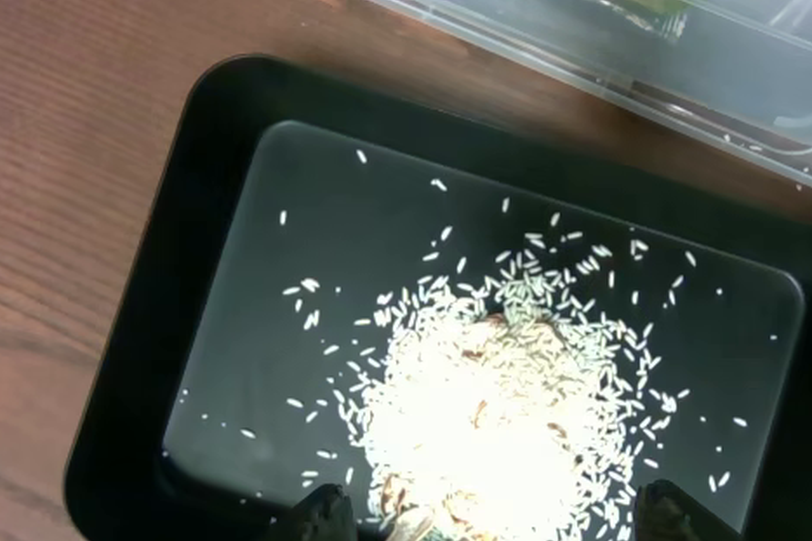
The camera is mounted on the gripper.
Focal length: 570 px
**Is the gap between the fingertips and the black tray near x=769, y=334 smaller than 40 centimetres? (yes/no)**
yes

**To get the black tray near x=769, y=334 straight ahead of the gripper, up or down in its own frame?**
down

